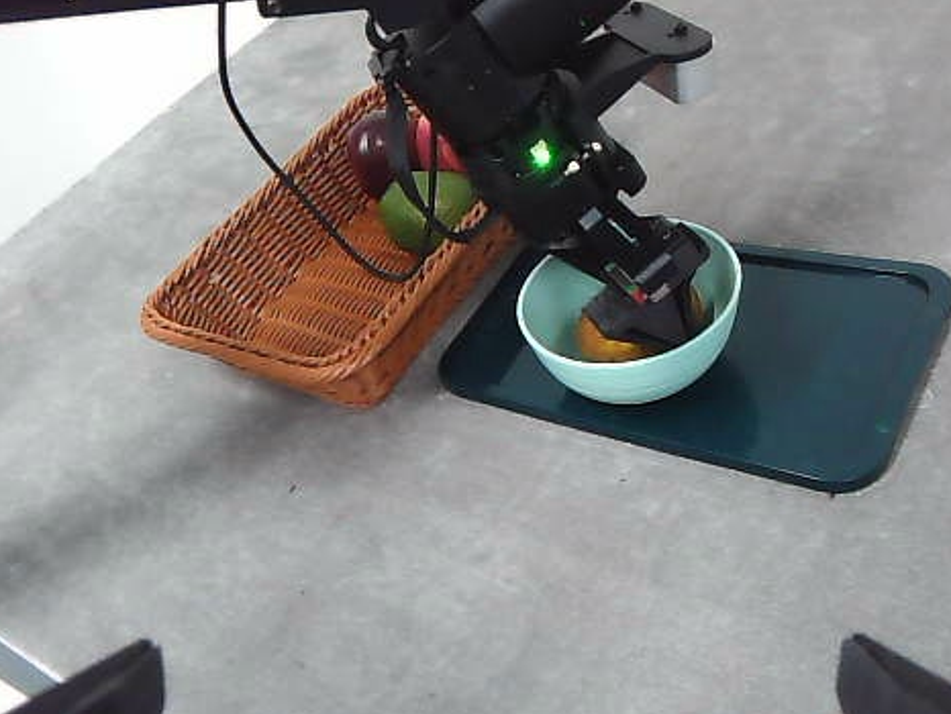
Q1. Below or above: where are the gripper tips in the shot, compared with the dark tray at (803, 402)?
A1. below

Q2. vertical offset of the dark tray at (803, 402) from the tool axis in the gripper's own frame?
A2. down: 8.0 centimeters

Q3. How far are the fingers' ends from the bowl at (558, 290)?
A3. 42.0 centimeters

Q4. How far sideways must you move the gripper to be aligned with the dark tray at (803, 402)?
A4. right: 15.7 centimeters

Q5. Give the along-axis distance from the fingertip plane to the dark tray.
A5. 35.1 centimeters

